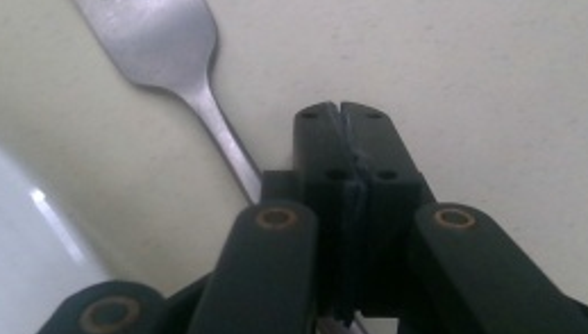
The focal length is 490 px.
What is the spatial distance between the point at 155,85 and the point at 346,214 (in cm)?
5.2

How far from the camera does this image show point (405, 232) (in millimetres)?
82

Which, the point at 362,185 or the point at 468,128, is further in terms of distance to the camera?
the point at 468,128

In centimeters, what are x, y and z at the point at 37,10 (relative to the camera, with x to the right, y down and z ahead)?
(-5.4, -3.3, 10.6)

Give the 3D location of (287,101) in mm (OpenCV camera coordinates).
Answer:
(-1, -14, 110)

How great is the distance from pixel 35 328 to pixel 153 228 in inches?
1.31

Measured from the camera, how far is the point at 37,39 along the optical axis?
0.106 meters

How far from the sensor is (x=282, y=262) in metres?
0.069

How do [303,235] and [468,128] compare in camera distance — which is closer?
[303,235]

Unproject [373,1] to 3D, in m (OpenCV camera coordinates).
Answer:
(0.018, -0.037, 0.112)

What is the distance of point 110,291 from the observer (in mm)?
66

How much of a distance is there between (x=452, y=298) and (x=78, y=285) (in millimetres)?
56

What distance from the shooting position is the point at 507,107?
11.4 cm

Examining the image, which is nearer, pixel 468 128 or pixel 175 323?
pixel 175 323

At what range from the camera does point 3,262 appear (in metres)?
0.076

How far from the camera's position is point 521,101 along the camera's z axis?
11.4 cm

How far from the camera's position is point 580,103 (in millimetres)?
115

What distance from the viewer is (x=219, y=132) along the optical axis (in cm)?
10.7

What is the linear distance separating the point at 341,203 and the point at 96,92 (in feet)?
0.196

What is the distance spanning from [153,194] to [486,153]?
0.075 m

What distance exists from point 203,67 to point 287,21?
0.83 inches
